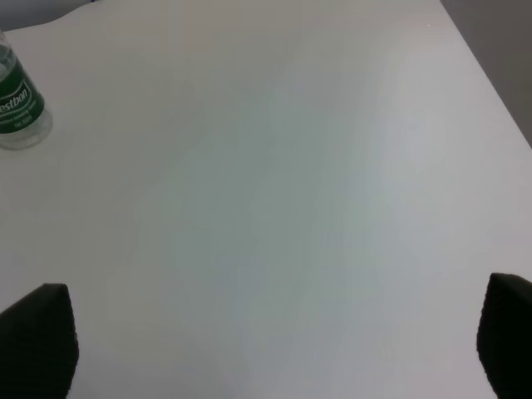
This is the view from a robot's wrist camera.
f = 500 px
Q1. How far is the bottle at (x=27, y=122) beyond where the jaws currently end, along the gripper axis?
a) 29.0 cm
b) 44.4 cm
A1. a)

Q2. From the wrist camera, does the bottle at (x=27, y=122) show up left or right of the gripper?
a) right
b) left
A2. b)

